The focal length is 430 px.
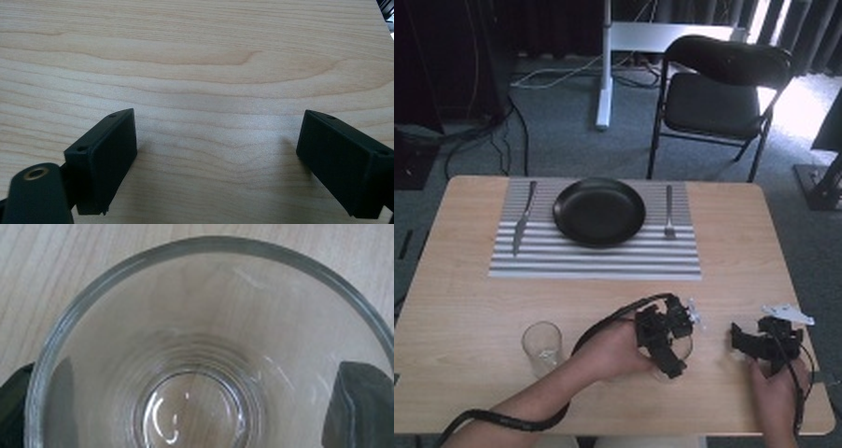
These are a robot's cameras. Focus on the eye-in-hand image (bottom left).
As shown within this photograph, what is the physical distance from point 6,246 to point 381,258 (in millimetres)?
161

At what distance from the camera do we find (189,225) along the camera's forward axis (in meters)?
0.19

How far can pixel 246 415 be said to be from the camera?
162 millimetres

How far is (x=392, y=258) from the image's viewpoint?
19.3 cm

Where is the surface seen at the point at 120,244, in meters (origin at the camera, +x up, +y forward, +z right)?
(0.039, 0.185, -0.033)

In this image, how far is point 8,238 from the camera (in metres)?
0.18

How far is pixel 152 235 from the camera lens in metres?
0.19

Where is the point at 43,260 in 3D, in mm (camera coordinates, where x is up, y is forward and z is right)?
(32, 181, -66)

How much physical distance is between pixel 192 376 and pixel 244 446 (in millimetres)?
33

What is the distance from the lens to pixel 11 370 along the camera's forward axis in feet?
0.56

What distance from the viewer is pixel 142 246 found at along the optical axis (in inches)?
7.30

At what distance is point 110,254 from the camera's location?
0.18 metres

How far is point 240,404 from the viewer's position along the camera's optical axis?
163mm

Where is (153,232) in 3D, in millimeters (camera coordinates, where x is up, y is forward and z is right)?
(44, 187, -19)

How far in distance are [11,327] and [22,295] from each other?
0.01 metres
